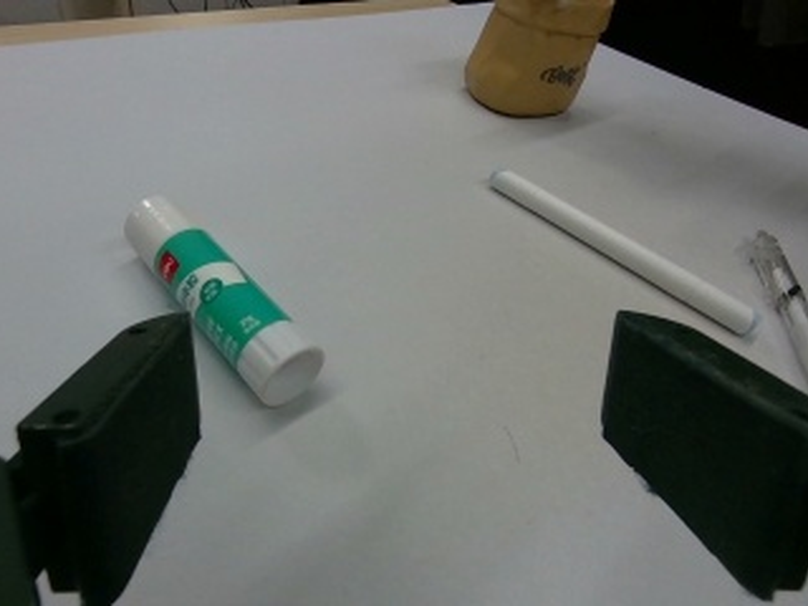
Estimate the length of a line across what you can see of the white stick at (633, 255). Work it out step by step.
Real size: about 14.3 cm
Edges: (496, 174), (754, 327)
Apparent size = sqrt((754 - 496)^2 + (327 - 174)^2) = 300 px
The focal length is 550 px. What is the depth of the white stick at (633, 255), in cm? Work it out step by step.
Depth = focal length * real size / apparent size = 550 * 14.3 / 300 = 26.2 cm
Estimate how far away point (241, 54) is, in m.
0.403
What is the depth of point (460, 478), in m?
0.172
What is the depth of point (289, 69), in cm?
39.5
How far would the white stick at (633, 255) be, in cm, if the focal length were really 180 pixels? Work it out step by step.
Depth = focal length * real size / apparent size = 180 * 14.3 / 300 = 8.6 cm
